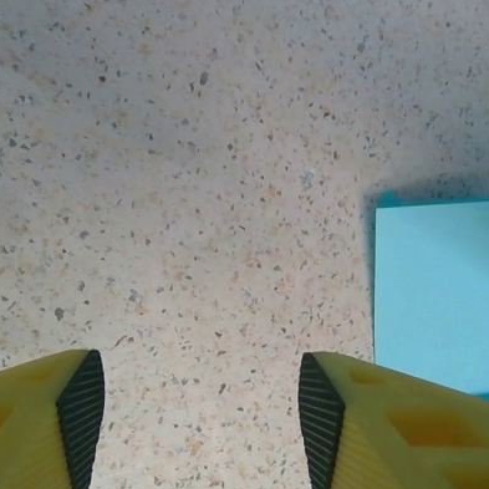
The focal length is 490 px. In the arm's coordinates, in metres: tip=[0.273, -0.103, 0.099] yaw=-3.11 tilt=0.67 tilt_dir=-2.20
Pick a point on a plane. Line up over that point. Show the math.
Plane: at (462, 298)
Spot straight below the gripper: (92, 301)
Gap right in the image: about 0.179 m
Gap up in the image: about -0.010 m
Image right, in the arm's axes = (cos(yaw), sin(yaw)) = (cos(-3.11), sin(-3.11)) = (-1.000, -0.032)
Image up, in the arm's axes = (-sin(yaw), cos(yaw)) = (0.032, -1.000)
Move = gap right * image right + gap up * image up = 0.179 * (-1.000, -0.032) + (-0.010) * (0.032, -1.000) = (-0.179, 0.004) m
Target = tip + move = (0.273, -0.103) + (-0.179, 0.004) = (0.094, -0.099) m
Distance to move = sqrt((-0.179)^2 + 0.004^2) = 0.179 m
Lined up to begin with (within 0.02 m)? 0.179 >= 0.02, so no
